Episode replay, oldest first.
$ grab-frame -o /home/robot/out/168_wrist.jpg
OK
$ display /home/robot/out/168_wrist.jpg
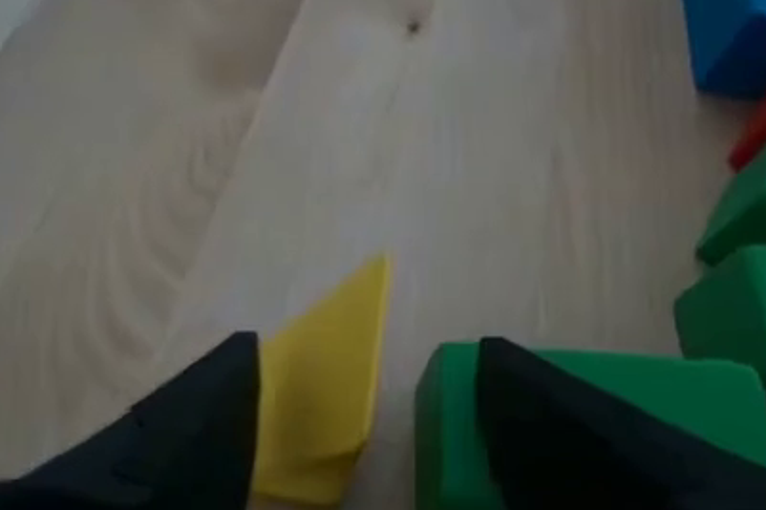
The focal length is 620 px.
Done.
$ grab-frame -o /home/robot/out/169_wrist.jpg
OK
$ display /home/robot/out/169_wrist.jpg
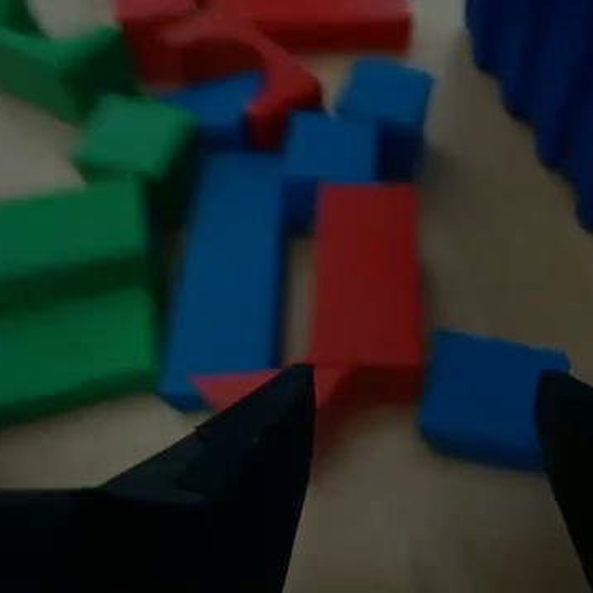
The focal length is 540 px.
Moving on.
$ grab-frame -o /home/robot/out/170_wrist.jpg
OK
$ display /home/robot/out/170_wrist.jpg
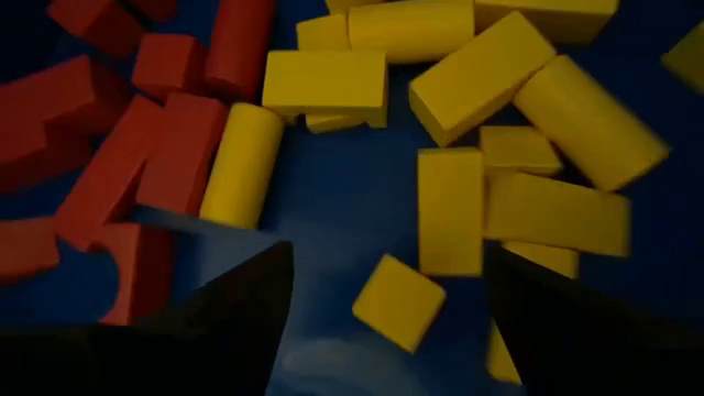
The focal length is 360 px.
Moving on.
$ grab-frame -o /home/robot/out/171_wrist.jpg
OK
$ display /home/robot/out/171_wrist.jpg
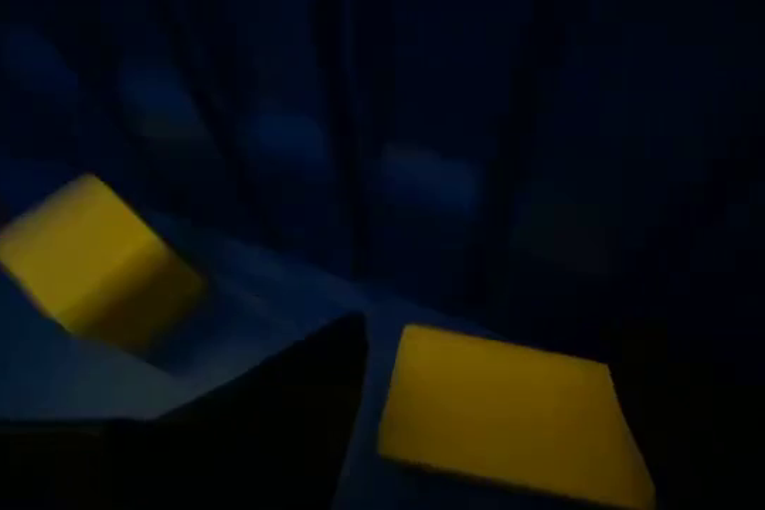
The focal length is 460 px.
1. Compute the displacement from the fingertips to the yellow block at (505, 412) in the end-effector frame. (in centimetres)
Right: 0.3 centimeters; down: 1.4 centimeters; back: 1.1 centimeters.
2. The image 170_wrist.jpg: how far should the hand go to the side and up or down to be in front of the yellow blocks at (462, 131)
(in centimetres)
Right: 4.2 centimeters; up: 2.5 centimeters.
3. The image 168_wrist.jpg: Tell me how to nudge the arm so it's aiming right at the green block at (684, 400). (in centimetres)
Right: 5.7 centimeters; down: 1.0 centimeters.
